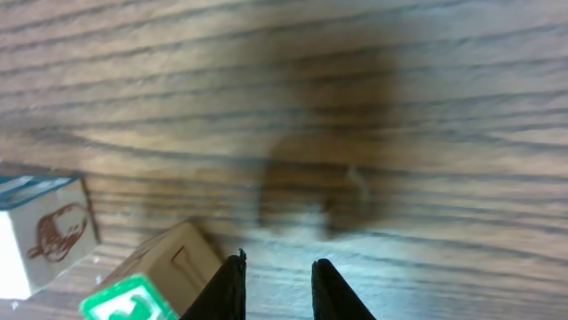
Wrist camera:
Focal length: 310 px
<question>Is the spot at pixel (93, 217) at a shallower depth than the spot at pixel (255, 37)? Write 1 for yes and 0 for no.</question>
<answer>0</answer>
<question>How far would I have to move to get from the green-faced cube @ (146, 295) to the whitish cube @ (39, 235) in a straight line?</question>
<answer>It comes to 4.3 cm.</answer>
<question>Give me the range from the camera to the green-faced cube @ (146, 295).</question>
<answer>The depth is 9.1 cm.</answer>
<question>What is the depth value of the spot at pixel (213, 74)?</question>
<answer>Depth: 9.7 cm.</answer>
